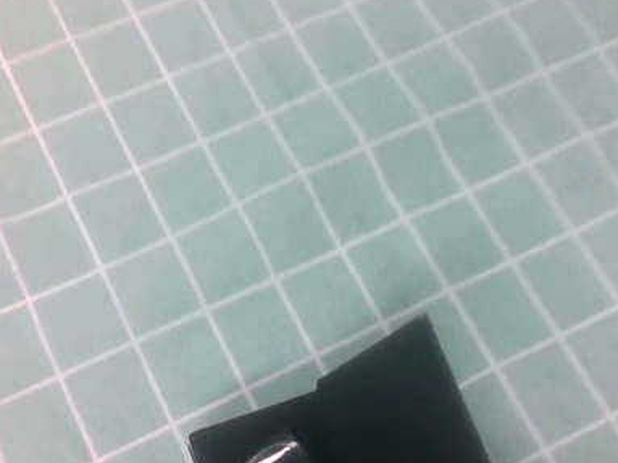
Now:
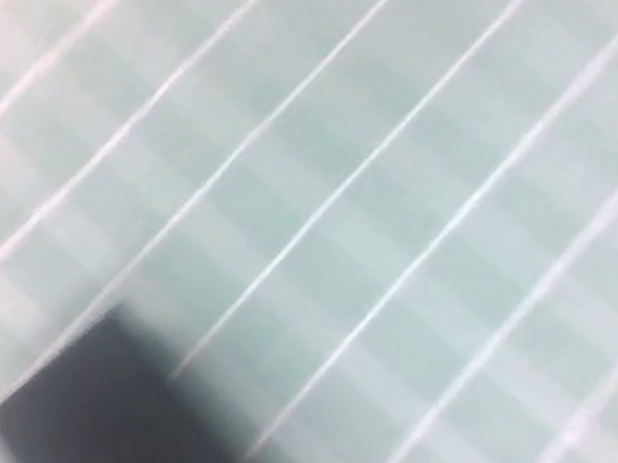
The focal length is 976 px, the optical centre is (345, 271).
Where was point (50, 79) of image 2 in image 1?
[302, 183]
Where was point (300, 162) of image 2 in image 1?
[476, 322]
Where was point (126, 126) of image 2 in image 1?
[347, 242]
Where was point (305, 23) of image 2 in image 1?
[518, 214]
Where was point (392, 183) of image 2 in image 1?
[546, 368]
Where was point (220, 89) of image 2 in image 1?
[432, 240]
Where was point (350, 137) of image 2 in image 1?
[523, 318]
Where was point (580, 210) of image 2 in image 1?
out of view
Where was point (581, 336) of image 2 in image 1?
out of view
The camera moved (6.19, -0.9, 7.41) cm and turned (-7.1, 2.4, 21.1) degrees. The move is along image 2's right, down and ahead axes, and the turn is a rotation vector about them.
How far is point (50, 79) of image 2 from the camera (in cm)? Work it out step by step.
Same point in image 1: (302, 183)
Lens distortion: small
Without the rotation = (302, 183) rotated by (7.1, -2.4, -21.1) degrees = (209, 91)
Shift in x = 209 - 50 = 159 px
Pixels from centre = 209 - 345 = -136 px
Depth = (focal length · move right - pixels from centre · move ahead) / shift = (976 · 6.19 - (-136) · 7.41) / 159 = (6041.44 - (-1007.76)) / 159 = 7049.2 / 159 = 44.3 cm
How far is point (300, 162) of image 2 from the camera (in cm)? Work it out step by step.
Same point in image 1: (476, 322)
Lens distortion: small
Without the rotation = (476, 322) rotated by (7.1, -2.4, -21.1) degrees = (423, 160)
Shift in x = 423 - 300 = 123 px
Pixels from centre = 423 - 345 = 78 px
Depth = (focal length · move right - pixels from centre · move ahead) / shift = (976 · 6.19 - 78 · 7.41) / 123 = (6041.44 - 577.98) / 123 = 5463.46 / 123 = 44.4 cm
